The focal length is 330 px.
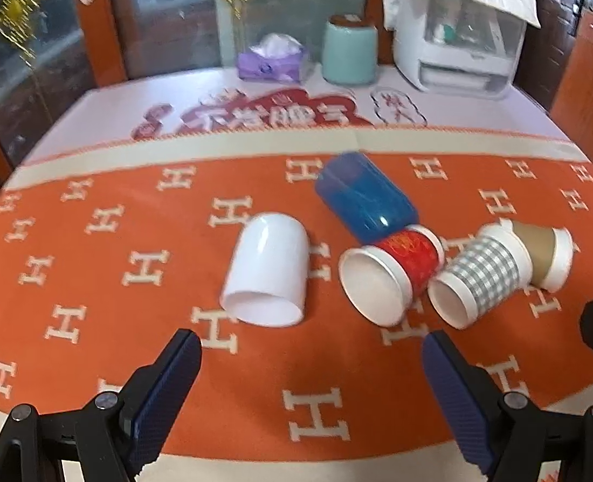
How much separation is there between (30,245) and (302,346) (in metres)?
0.41

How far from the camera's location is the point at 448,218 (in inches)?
14.97

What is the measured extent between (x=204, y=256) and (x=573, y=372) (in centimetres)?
42.6

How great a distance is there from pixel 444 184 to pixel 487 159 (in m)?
0.13

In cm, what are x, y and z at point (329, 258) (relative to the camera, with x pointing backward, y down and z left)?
(-34.7, 1.8, -3.4)

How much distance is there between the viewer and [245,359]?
278 millimetres

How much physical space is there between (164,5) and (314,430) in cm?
87.4

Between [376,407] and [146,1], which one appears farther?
[146,1]

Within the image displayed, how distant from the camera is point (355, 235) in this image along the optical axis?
0.34 meters

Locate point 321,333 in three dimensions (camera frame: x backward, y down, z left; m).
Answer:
(-0.293, 0.084, -0.022)

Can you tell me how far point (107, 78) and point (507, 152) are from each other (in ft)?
3.09

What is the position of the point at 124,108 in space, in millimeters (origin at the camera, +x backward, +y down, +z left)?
(-610, -284, 375)

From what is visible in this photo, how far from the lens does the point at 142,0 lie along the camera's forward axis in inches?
22.85

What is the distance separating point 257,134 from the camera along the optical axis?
1.655 ft

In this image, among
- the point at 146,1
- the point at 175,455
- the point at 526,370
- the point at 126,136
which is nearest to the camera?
the point at 175,455

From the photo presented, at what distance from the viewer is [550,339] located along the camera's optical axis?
267 mm

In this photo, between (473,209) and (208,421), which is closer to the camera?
(208,421)

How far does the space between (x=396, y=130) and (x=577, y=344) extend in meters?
0.42

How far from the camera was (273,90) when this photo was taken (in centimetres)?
61.4

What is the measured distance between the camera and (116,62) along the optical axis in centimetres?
67.3

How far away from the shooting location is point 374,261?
26.6 centimetres

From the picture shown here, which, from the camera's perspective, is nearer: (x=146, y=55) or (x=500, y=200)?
(x=500, y=200)

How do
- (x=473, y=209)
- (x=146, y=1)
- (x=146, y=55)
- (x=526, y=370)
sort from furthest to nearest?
(x=146, y=55), (x=146, y=1), (x=473, y=209), (x=526, y=370)
